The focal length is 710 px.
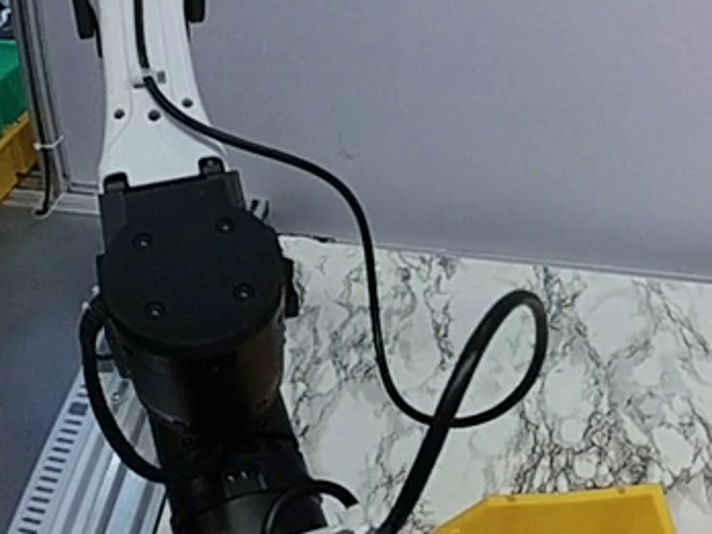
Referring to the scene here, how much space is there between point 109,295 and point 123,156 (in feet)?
0.425

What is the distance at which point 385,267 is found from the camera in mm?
821

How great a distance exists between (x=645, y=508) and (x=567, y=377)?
0.208 meters

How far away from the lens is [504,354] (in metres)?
0.715

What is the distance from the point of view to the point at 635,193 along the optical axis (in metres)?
0.831

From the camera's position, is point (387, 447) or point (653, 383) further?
point (653, 383)

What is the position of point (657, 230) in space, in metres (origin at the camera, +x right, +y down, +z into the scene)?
(0.392, -0.048, 0.861)

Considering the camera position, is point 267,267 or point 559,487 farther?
point 559,487

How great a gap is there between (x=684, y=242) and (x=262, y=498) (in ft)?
2.600

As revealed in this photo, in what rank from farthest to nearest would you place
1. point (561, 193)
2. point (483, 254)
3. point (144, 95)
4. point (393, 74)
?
1. point (483, 254)
2. point (561, 193)
3. point (393, 74)
4. point (144, 95)

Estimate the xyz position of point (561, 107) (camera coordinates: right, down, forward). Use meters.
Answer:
(0.235, -0.184, 0.775)

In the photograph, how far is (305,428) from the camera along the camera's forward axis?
63.5 centimetres

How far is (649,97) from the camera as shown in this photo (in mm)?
750

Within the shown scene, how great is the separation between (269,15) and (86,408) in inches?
18.00

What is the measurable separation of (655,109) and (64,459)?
731 mm

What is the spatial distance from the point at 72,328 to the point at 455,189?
18.87 inches

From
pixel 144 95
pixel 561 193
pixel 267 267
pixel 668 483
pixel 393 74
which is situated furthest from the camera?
pixel 561 193

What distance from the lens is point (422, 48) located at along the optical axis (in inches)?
29.74

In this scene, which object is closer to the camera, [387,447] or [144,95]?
[144,95]

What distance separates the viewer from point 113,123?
321 millimetres

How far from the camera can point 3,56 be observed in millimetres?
930

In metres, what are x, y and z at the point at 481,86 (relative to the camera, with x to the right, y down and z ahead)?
(0.140, -0.204, 0.773)

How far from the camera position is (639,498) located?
1.622 ft
